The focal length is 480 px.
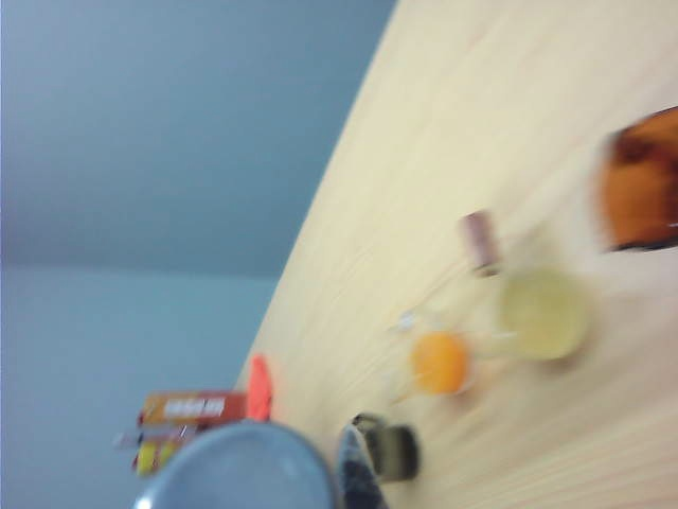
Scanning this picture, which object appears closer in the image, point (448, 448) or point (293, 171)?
point (448, 448)

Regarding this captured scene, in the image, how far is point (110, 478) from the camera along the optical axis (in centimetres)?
215.3

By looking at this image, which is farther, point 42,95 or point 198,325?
point 198,325

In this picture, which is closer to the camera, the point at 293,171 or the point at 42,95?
the point at 42,95

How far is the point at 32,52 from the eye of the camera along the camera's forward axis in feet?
5.043

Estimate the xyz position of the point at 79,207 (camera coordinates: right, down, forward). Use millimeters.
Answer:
(-1206, -208, 2203)

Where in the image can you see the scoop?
[237,473]

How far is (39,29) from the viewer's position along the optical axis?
1472mm

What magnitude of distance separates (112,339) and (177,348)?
0.318 metres

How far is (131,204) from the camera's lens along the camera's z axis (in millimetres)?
2229

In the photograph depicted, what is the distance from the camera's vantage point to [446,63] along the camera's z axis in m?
0.477

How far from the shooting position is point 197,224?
2.396m

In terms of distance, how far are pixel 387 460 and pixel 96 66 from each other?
1.646m

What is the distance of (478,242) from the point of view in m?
0.335

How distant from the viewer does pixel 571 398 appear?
1.000 feet

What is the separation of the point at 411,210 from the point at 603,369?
0.878ft

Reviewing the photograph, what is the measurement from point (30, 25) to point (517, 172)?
5.466 ft

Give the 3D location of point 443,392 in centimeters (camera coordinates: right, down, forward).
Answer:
(8.1, 11.5, 39.6)
